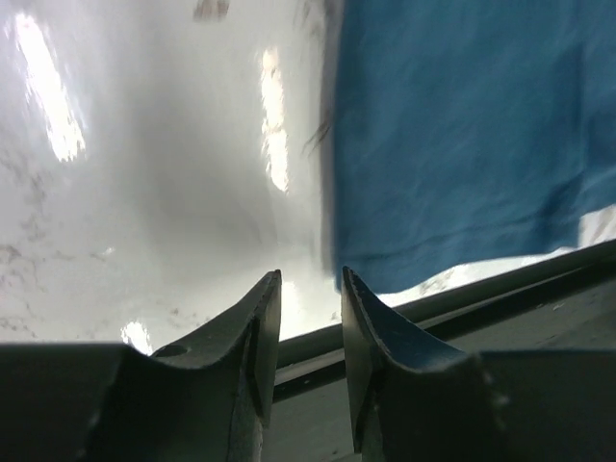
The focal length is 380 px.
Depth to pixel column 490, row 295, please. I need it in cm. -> 24.0 centimeters.
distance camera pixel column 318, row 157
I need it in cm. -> 14.6 centimeters.
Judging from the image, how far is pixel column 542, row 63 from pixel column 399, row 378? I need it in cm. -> 17.1 centimeters.
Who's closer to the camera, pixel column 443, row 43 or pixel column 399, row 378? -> Pixel column 399, row 378.
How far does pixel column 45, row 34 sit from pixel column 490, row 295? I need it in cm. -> 25.1 centimeters.
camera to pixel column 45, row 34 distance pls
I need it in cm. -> 9.9 centimeters.
